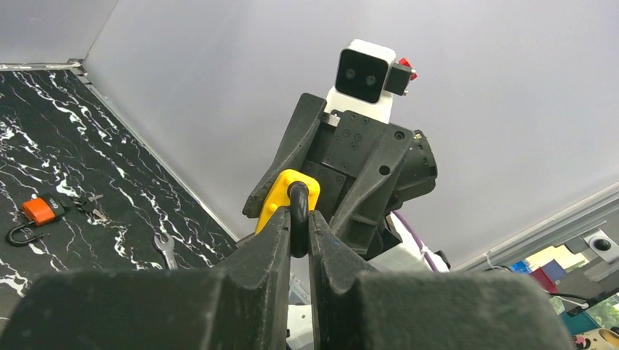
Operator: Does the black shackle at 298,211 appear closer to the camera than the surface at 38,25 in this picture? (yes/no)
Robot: yes
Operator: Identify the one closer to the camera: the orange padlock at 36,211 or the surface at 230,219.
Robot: the orange padlock at 36,211
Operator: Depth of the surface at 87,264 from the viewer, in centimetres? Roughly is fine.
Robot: about 53 cm
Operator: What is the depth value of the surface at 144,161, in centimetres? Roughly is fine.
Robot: about 77 cm
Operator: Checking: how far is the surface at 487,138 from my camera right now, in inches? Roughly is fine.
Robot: about 25 in
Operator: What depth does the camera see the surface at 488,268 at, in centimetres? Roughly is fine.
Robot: about 70 cm
